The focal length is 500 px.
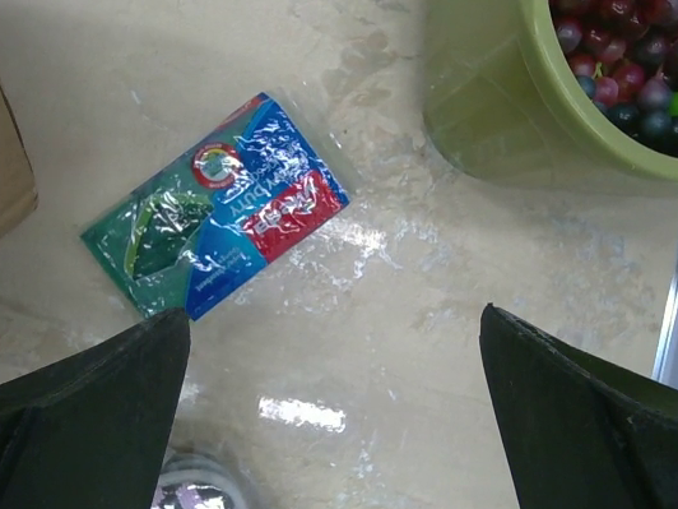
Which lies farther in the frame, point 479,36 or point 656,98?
point 656,98

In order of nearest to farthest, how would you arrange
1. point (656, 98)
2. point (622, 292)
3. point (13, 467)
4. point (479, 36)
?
point (13, 467) → point (479, 36) → point (656, 98) → point (622, 292)

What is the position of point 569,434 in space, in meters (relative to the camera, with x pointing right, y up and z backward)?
(0.044, -0.034, -0.094)

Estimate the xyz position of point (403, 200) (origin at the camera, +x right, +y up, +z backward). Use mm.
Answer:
(45, 37, -351)

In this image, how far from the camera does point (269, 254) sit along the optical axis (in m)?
0.270

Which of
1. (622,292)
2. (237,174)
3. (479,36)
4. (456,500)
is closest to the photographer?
(479,36)

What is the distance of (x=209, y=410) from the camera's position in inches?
12.72

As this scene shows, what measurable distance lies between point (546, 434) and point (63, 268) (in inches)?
11.53

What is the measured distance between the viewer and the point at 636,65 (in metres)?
0.316

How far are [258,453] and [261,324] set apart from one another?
86 mm

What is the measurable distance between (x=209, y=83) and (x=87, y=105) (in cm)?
7.6

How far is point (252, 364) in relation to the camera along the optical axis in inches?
12.95

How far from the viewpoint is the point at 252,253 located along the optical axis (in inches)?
10.52

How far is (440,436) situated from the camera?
35.8 cm

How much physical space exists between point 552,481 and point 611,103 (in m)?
0.290

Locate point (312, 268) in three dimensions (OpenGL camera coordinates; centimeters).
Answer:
(-1.8, -0.9, -33.7)

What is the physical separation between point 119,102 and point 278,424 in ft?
0.755

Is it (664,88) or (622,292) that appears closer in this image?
(664,88)

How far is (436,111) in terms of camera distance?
0.319 metres

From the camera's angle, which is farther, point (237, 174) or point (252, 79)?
point (252, 79)

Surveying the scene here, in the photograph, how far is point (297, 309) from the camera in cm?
33.5

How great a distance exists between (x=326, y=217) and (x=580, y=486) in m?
0.206

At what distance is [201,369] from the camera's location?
32.2 cm
